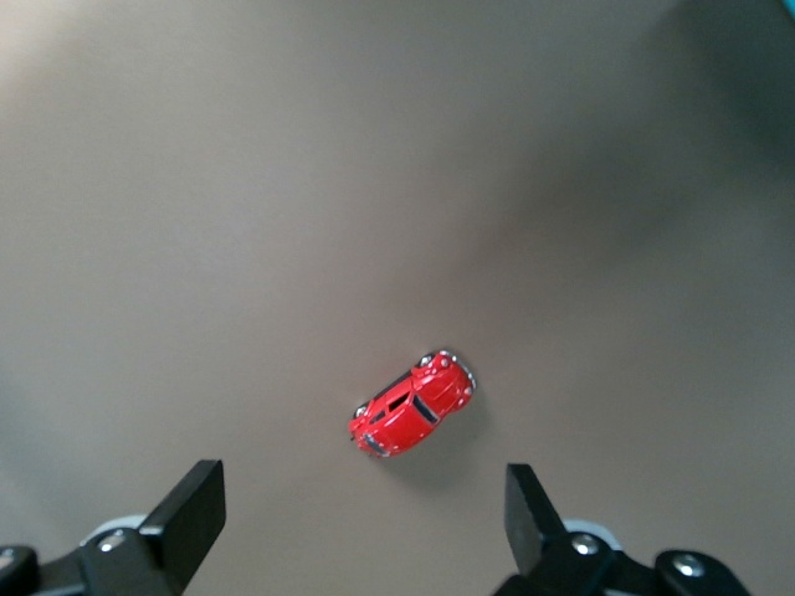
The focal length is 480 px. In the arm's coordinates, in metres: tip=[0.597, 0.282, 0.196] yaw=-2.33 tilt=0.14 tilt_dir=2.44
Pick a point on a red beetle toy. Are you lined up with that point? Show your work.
Red beetle toy: pixel (414, 406)
Going straight down, the gripper lands at: (380, 314)
Error right in the image ≈ 0.023 m
Error up in the image ≈ -0.061 m
Image right, in the arm's axes = (cos(yaw), sin(yaw)) = (cos(-2.33), sin(-2.33)) = (-0.688, -0.725)
Image up, in the arm's axes = (-sin(yaw), cos(yaw)) = (0.725, -0.688)
Move = error right × image right + error up × image up = 0.023 × (-0.688, -0.725) + (-0.061) × (0.725, -0.688) = (-0.060, 0.025) m
Goal = tip + move = (0.597, 0.282) + (-0.060, 0.025) = (0.537, 0.307) m
Length of the move = √((-0.060)² + 0.025²) = 0.065 m
Lined up (within 0.02 m)? 0.065 ≥ 0.02, so no
